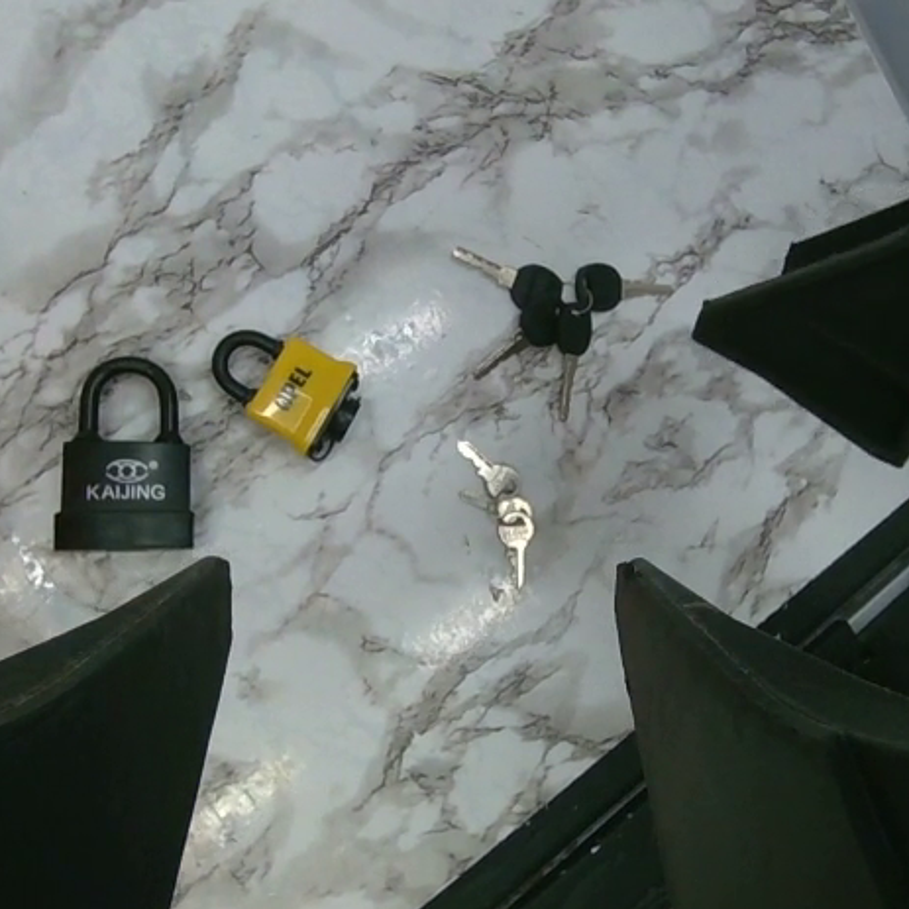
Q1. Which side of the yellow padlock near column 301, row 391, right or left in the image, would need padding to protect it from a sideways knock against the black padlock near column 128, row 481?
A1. Left.

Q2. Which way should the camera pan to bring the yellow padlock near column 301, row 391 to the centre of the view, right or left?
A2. Left.

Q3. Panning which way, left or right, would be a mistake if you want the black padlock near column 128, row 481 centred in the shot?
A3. Right.

